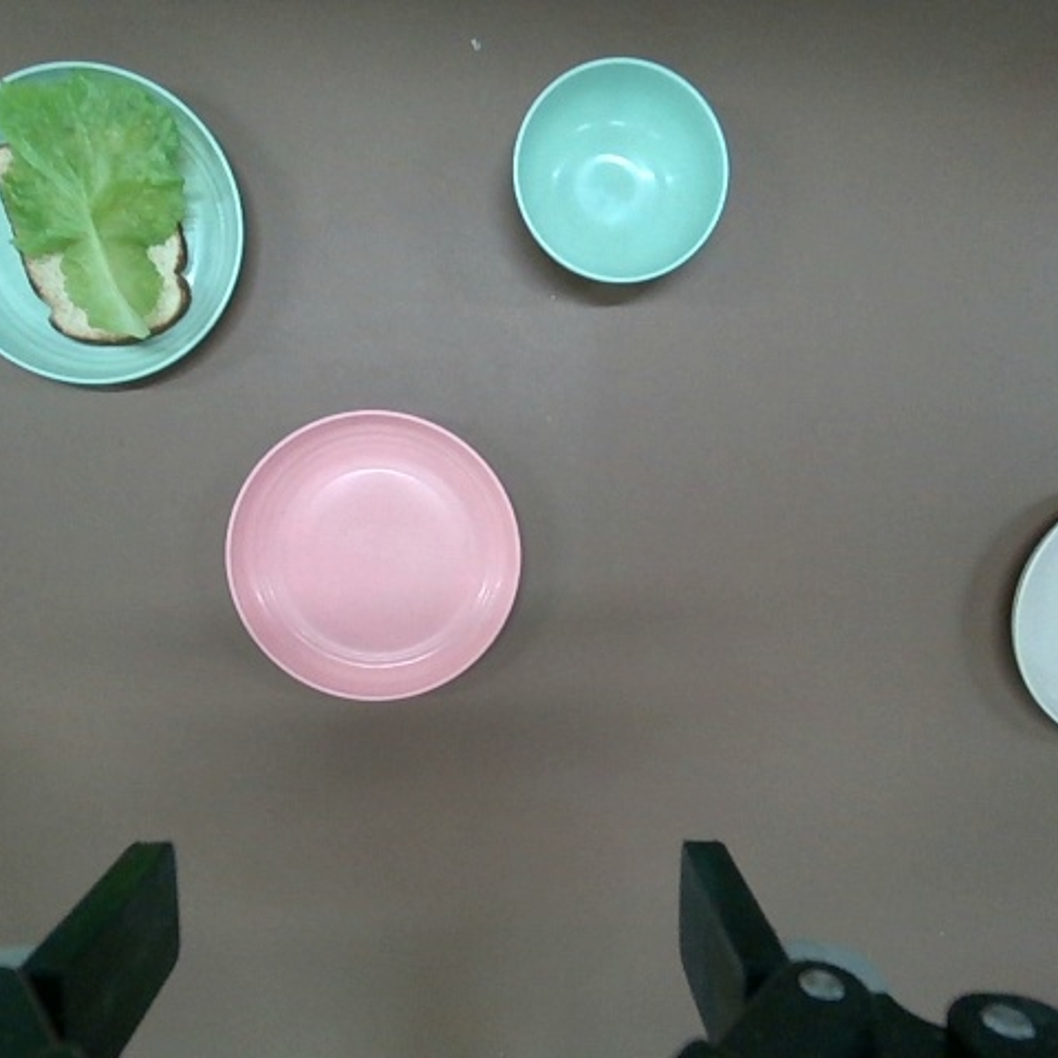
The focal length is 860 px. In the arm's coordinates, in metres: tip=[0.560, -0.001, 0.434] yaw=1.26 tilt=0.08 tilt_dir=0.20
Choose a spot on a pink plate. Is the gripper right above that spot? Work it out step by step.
Pink plate: pixel (375, 556)
Going straight down, the gripper lands at: (447, 531)
Gap right in the picture ~ -0.050 m
Gap up in the picture ~ -0.016 m
Picture right, in the arm's axes = (cos(yaw), sin(yaw)) = (cos(1.26), sin(1.26)) = (0.306, 0.952)
Picture up, in the arm's axes = (-sin(yaw), cos(yaw)) = (-0.952, 0.306)
Move = gap right * picture right + gap up * picture up = -0.050 * (0.306, 0.952) + (-0.016) * (-0.952, 0.306) = (0.000, -0.052) m
Target = tip + move = (0.560, -0.001) + (0.000, -0.052) = (0.560, -0.053) m
Distance to move = sqrt(0.000**2 + (-0.052)**2) = 0.052 m
Lined up (within 0.02 m)? 0.052 >= 0.02, so no
